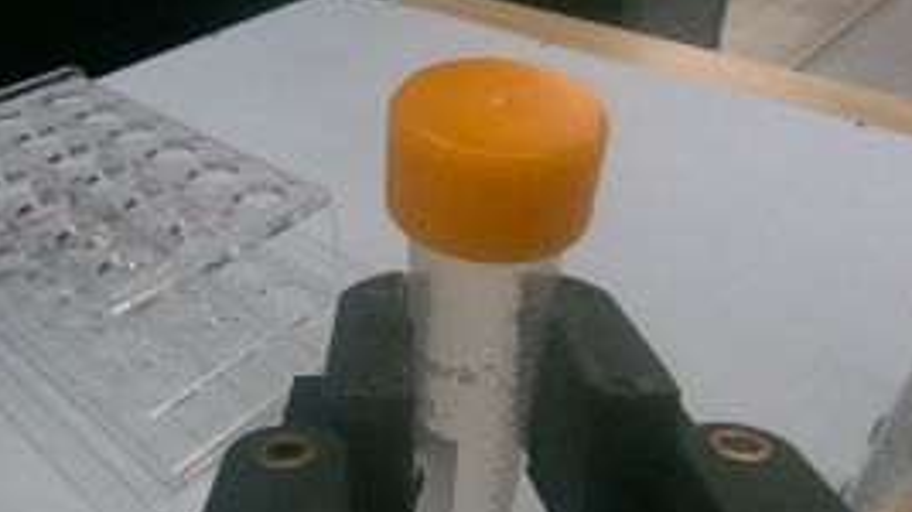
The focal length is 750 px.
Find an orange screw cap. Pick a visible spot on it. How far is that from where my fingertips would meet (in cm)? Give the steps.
Where the fingertips would meet: at (474, 388), depth ~ 11.2 cm
Orange screw cap: at (496, 155), depth ~ 6.4 cm
Forward = object depth - fingertip depth = 6.4 - 11.2 = -4.8 cm
Right of the fingertips ~ -0.2 cm
Down from the fingertips ~ -2.3 cm
Straight-line distance = sqrt(forward**2 + right**2 + down**2) = sqrt((-4.8)**2 + (-0.2)**2 + (-2.3)**2) = 5.3 cm
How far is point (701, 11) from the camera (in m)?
1.82
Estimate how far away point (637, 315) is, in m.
0.29
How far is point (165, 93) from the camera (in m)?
0.46
